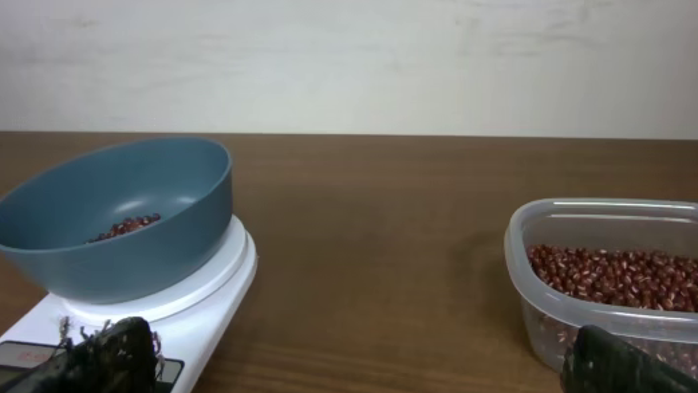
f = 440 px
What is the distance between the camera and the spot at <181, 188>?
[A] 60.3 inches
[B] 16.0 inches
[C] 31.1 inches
[B] 16.0 inches
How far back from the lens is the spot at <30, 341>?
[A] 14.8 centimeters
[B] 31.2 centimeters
[B] 31.2 centimeters
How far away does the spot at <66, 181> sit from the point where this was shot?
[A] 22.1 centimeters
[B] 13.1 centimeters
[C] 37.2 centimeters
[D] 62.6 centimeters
[C] 37.2 centimeters
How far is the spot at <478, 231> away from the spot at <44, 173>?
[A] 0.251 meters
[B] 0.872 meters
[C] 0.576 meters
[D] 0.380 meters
[D] 0.380 meters
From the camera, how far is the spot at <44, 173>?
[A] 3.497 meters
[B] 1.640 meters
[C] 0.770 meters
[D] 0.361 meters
[D] 0.361 meters
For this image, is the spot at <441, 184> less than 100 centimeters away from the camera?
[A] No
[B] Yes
[B] Yes
